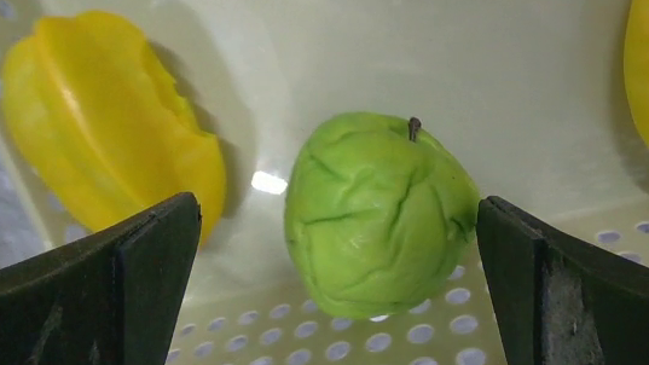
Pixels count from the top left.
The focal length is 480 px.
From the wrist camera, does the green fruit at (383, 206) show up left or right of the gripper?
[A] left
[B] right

[B] right

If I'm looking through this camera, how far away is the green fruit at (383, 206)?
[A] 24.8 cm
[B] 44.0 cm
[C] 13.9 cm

[C] 13.9 cm

